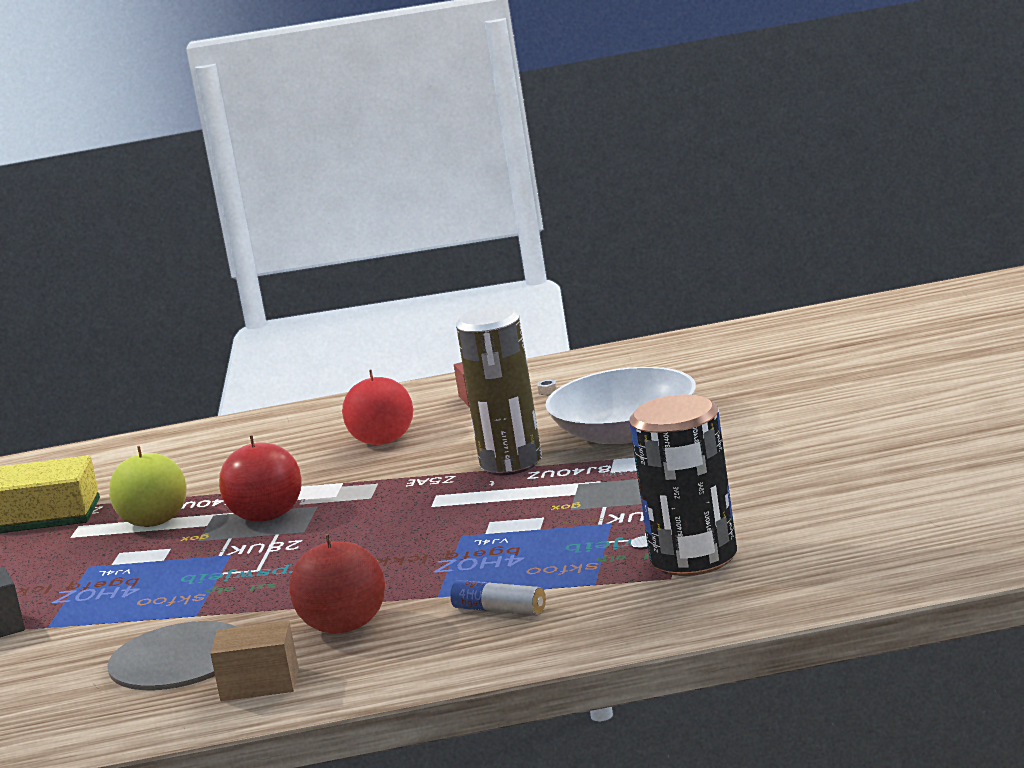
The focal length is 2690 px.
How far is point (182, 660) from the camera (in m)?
1.987
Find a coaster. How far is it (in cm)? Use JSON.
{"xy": [166, 657], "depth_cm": 199.6}
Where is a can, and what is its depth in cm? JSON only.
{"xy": [499, 390], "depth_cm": 221.2}
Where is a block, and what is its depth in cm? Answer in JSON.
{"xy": [254, 661], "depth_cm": 191.0}
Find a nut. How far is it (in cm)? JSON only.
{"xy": [547, 387], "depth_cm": 240.4}
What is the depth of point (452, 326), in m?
3.479
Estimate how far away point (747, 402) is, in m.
2.315
